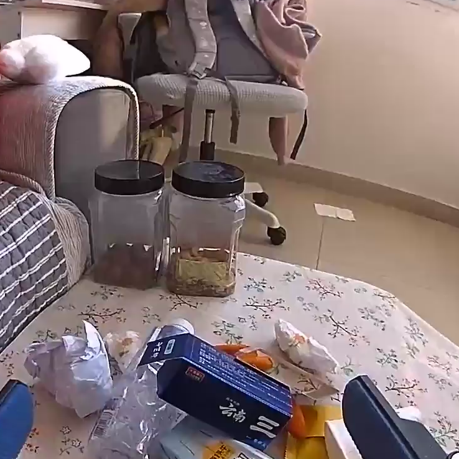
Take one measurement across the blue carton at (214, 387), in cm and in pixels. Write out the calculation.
Real size ≈ 13.2 cm
Endpoints: (145, 349), (284, 425)
Size in the image = √((284 − 145)² + (425 − 349)²) = 158 px
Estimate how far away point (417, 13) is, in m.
1.18
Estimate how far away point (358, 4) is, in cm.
127.2
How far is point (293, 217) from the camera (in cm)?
143.0
